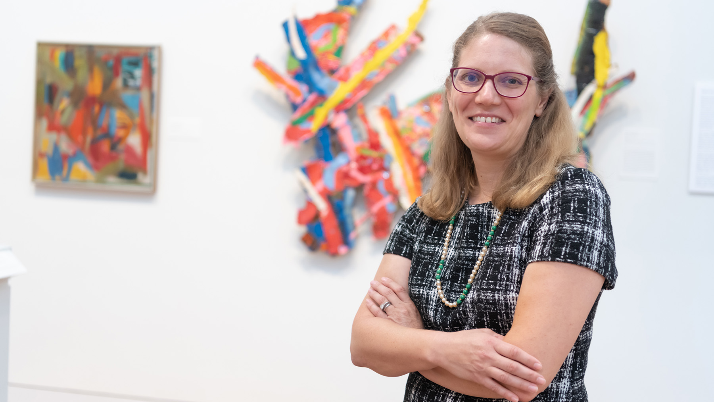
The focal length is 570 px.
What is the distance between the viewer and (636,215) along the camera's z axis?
2.51m

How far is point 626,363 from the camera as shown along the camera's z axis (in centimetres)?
252

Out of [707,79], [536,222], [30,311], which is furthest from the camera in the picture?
[30,311]

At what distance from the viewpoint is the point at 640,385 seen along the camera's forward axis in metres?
2.52

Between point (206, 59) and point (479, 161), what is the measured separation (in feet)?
6.25

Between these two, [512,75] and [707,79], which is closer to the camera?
[512,75]

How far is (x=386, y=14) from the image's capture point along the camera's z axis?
2.64m

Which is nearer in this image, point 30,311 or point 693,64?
point 693,64

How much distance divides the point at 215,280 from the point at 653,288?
201 cm

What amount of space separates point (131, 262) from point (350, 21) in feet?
5.24

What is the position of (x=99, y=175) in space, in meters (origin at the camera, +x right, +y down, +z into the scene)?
(-1.28, -0.12, 2.82)

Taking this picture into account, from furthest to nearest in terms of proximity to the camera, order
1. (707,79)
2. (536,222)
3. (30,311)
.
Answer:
(30,311)
(707,79)
(536,222)

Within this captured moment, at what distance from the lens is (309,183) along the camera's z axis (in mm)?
2627

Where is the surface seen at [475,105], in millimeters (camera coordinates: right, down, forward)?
(248, -200, 1192)

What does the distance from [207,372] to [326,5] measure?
1855 mm

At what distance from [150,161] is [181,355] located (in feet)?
3.16

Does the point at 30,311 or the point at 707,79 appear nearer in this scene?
the point at 707,79

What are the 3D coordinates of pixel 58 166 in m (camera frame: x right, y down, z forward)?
(-1.49, -0.17, 2.85)

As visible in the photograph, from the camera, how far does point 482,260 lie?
1167mm

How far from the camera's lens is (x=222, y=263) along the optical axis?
277 centimetres

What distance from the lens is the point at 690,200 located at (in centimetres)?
248

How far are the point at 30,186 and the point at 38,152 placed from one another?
19 cm

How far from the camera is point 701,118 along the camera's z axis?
8.07 feet
